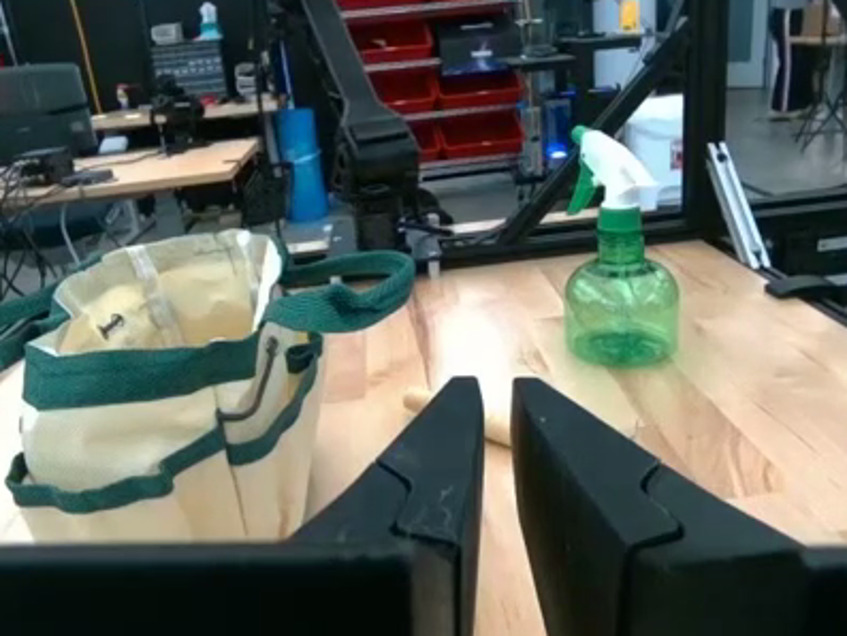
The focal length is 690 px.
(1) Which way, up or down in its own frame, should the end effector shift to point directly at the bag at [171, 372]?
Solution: down
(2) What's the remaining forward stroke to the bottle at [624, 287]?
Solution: approximately 37.5 cm
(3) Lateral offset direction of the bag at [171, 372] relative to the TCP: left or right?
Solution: left
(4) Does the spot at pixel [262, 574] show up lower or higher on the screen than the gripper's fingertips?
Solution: lower
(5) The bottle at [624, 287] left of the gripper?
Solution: nope
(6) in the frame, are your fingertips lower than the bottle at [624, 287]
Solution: yep
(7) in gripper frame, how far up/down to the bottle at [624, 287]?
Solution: down 11.0 cm
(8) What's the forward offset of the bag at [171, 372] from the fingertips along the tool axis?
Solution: approximately 13.4 cm
